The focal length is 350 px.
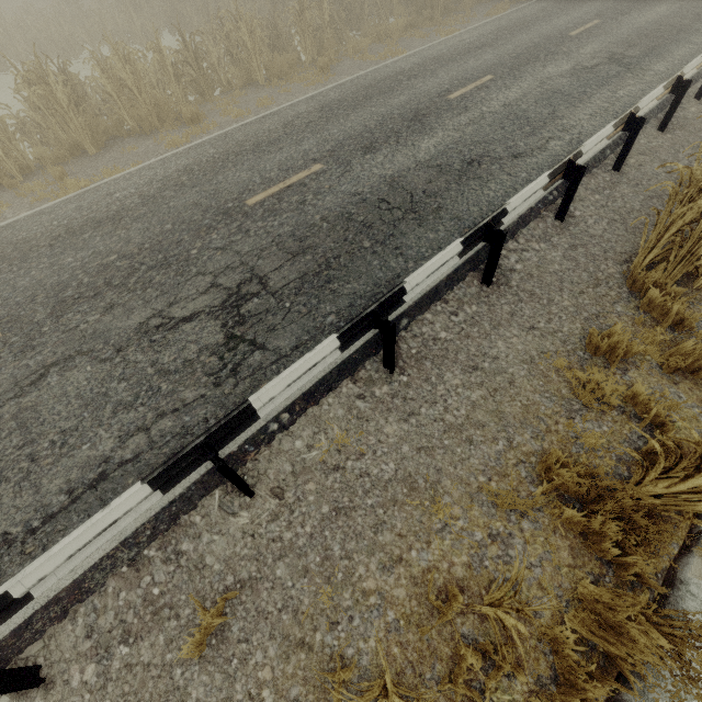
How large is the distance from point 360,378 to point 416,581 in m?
2.07

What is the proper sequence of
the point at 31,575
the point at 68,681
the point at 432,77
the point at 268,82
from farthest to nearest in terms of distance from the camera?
the point at 268,82
the point at 432,77
the point at 68,681
the point at 31,575

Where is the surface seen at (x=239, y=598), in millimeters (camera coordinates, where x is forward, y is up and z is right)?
(3008, -2120, -954)

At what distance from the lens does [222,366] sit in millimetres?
4246

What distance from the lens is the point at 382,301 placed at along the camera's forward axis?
11.9 ft

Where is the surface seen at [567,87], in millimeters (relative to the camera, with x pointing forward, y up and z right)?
(8312, 6247, 5130)

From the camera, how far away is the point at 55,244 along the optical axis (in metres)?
6.12

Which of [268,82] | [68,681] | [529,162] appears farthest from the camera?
[268,82]

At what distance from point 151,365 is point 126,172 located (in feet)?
19.6

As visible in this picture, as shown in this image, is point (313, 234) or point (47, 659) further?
point (313, 234)

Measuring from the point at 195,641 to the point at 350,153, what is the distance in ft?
25.5

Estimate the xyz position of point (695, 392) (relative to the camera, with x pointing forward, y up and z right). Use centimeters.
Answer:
(379, -44, 373)

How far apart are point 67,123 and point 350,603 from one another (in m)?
12.6

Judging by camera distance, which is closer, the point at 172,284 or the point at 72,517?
the point at 72,517

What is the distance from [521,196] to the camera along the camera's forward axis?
473 centimetres

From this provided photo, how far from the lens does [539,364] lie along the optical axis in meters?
4.14

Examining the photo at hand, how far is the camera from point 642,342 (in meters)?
4.20

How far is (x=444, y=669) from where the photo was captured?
2635mm

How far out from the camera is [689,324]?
4.07m

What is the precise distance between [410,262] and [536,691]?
459 cm

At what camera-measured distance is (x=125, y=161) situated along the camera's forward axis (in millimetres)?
8531

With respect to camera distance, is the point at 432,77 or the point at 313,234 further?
the point at 432,77

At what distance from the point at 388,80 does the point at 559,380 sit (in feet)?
31.9
